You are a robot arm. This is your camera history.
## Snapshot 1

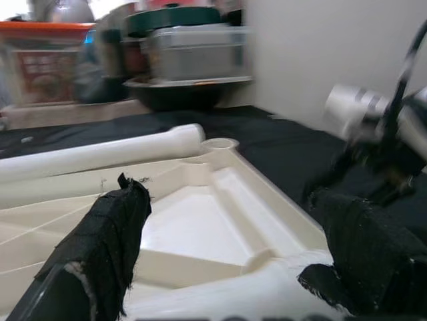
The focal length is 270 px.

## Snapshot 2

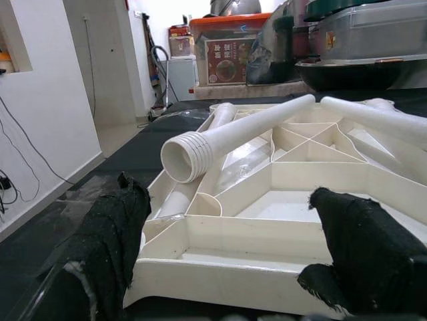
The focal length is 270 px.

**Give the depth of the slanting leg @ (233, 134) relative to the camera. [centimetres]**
33.7

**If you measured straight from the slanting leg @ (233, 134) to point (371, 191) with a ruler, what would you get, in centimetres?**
16.6

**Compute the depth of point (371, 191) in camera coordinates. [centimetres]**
29.0

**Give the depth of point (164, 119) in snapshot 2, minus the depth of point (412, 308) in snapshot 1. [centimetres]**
63.8

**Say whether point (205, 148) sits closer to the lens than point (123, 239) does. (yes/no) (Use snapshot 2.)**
no

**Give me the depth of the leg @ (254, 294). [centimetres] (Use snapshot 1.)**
14.6

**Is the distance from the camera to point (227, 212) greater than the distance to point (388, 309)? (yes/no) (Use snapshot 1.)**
yes

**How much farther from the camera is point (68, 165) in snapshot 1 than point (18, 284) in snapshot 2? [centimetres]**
15.8

